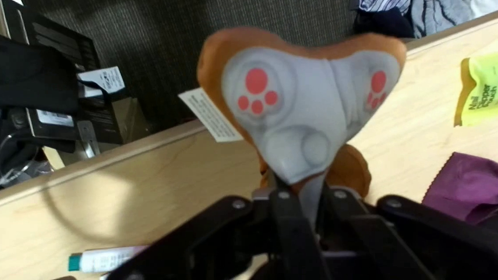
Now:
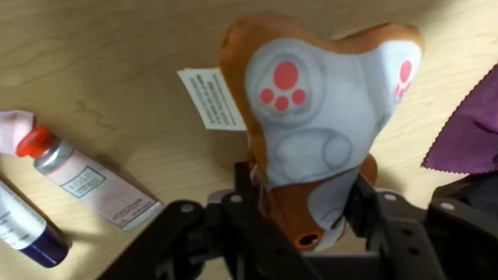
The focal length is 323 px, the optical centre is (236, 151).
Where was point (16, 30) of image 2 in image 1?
[157, 203]
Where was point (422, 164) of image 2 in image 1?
hidden
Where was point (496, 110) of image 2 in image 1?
[456, 187]
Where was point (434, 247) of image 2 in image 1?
on the gripper
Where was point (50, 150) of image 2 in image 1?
hidden
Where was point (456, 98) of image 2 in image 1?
[426, 184]
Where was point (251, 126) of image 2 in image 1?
moved
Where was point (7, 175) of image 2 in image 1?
hidden
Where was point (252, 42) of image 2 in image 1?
moved
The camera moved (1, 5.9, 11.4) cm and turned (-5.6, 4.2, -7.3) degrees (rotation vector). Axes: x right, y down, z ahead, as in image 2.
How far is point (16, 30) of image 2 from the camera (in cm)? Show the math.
Match in image 1: (157, 203)
Lens distortion: small
With the camera's turn undone = (157, 203) rotated by (5.6, -4.2, 7.3) degrees = (128, 160)
Disparity in y = 160 − 30 = 130 px
Pixels from centre = 160 − 151 = 9 px
Depth = (focal length × move down − pixels from centre × move ahead) / disparity = (323 × 5.9 − 9 × 11.4) / 130 = (1905.7 − 102.6) / 130 = 1803.1 / 130 = 13.9 cm
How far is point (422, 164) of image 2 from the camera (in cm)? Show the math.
Match in image 1: hidden, so can't triangulate
Depth ≈ 24.2 cm
